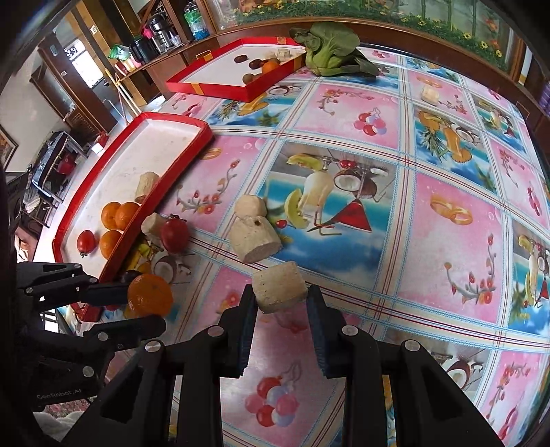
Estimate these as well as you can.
<question>More than 40 centimeters between the camera and point (x=373, y=128)? Yes or no?</question>
<answer>No</answer>
<question>Distance of point (x=203, y=211) from the lens?</question>
<answer>20.8 centimeters or so.</answer>
<question>Depth of point (x=305, y=181) from the viewer?</question>
<answer>Roughly 19.7 centimeters.</answer>
<question>Need depth of point (x=179, y=131) from the camera.</question>
<answer>It's about 27.0 centimeters away.</answer>
<question>From the camera, how far is point (x=127, y=290)?</question>
<answer>That's 12.8 centimeters.</answer>
